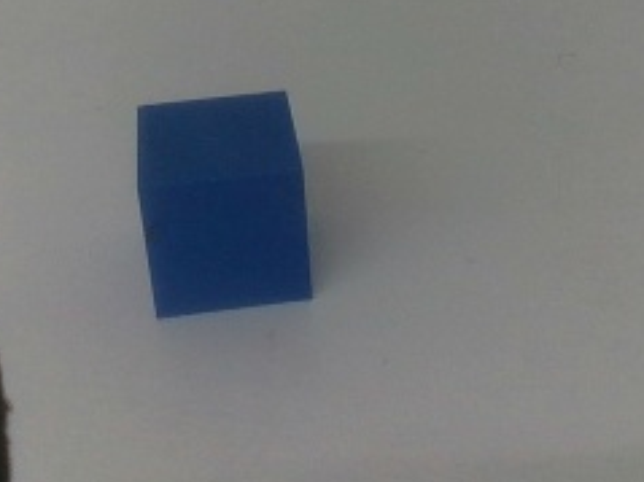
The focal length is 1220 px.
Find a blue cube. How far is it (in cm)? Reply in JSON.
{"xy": [224, 203], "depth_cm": 36.1}
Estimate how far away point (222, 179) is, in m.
0.356
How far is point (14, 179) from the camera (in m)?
0.465
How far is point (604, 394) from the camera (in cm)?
34.4
